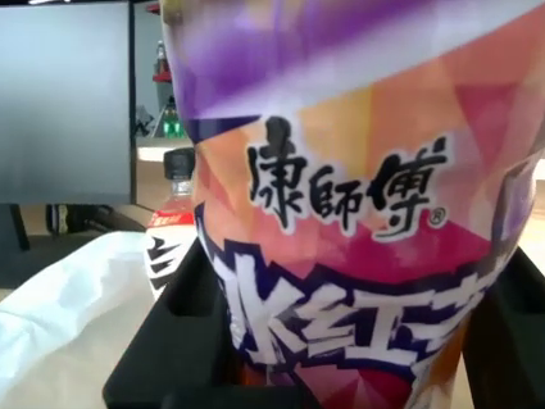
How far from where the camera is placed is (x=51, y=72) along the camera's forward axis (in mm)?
627

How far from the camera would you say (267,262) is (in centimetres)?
6.5

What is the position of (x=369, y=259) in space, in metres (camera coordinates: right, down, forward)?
(0.015, 0.008, 0.061)

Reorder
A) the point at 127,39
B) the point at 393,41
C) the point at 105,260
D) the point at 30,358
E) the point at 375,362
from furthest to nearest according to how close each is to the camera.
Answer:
the point at 127,39 → the point at 105,260 → the point at 30,358 → the point at 375,362 → the point at 393,41

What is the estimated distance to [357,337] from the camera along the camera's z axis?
69mm

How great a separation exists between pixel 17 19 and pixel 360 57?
733mm

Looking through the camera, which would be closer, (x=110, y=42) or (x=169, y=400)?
(x=169, y=400)

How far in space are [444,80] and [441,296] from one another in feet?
0.115

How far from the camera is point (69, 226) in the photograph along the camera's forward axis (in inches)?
31.66

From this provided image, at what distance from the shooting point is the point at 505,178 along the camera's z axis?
57 mm

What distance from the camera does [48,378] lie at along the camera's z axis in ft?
0.908

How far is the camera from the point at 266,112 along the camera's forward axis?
53 mm

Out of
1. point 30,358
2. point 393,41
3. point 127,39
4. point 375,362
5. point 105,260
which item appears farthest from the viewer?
point 127,39

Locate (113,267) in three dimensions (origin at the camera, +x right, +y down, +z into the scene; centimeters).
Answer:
(-11.4, 4.6, 31.5)

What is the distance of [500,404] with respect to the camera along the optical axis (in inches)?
2.84

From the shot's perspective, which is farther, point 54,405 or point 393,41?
point 54,405

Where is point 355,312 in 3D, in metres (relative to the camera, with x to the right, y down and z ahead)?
(0.013, 0.017, 0.066)

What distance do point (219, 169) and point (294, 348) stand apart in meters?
0.034

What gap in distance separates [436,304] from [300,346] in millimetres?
24

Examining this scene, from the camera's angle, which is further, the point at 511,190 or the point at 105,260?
the point at 105,260

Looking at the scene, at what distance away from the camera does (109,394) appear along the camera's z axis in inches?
2.66

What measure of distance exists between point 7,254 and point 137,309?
1.654ft

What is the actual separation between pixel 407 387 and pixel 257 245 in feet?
0.135
